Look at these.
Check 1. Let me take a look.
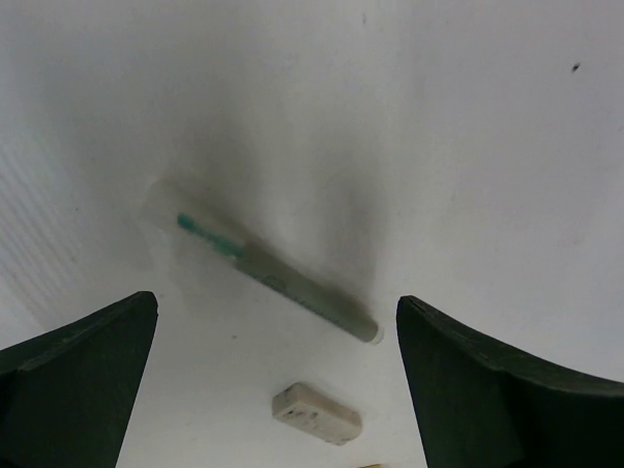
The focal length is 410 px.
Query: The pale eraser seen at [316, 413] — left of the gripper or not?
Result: No.
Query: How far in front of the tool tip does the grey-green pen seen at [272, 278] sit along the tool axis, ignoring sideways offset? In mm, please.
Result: ~14 mm.
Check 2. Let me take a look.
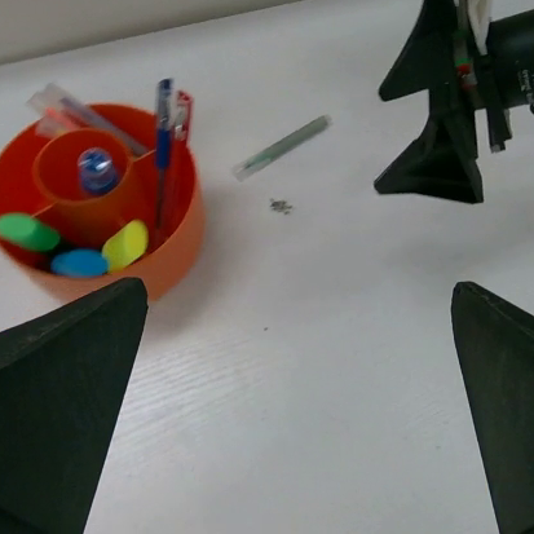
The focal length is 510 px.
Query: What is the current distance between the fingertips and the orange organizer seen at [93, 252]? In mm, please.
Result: ~212 mm.
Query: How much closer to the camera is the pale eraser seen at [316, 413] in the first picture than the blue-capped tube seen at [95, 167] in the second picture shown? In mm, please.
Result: 97 mm.
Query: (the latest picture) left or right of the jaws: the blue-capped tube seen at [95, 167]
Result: Left.
